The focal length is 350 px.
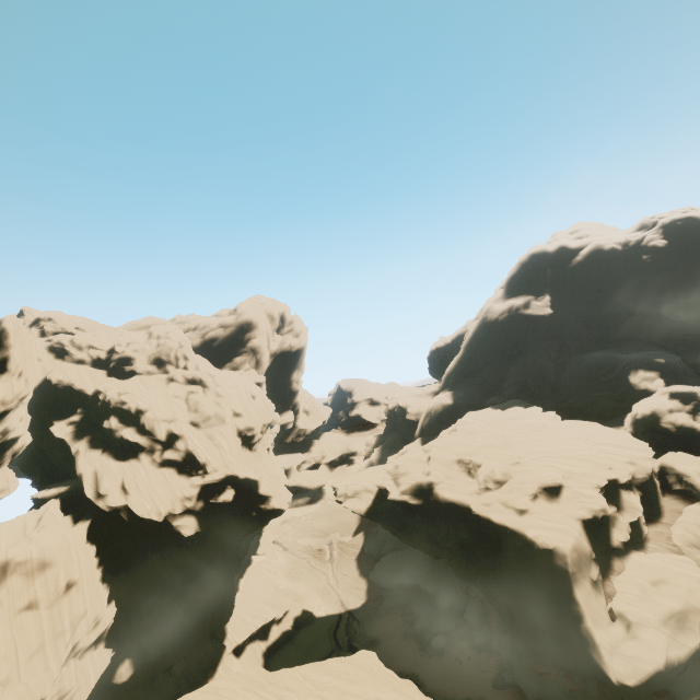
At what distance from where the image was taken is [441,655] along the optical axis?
35.5m

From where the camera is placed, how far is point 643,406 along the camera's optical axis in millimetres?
43250

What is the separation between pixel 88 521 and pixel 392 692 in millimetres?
33801

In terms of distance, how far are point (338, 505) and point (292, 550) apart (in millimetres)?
13875

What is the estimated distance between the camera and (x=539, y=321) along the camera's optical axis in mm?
64000

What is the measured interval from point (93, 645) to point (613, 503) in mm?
49329

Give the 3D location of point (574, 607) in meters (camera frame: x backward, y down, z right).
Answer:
(-26.97, 19.85, 17.32)

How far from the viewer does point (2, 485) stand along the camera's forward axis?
38.4m

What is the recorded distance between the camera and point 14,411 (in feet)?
125

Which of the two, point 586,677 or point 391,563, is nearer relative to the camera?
point 586,677

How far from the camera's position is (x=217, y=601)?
3906cm

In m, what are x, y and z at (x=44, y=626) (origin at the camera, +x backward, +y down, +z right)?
(-28.52, 22.50, -24.91)

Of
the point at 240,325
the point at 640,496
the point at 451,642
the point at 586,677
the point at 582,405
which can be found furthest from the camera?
the point at 240,325

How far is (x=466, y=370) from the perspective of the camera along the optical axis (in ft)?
244

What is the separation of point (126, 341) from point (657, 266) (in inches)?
3532

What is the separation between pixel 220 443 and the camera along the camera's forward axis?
45.8 m

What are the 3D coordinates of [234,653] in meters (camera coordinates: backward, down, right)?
(-41.19, 35.72, -13.58)

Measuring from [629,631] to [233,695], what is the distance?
27597 mm

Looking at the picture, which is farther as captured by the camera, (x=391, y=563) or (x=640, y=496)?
(x=391, y=563)

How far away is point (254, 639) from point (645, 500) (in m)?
46.4

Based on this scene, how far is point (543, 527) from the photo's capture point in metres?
31.1

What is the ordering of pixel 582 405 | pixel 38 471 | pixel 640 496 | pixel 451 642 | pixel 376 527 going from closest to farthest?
pixel 640 496, pixel 451 642, pixel 38 471, pixel 582 405, pixel 376 527

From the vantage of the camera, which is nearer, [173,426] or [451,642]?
[451,642]
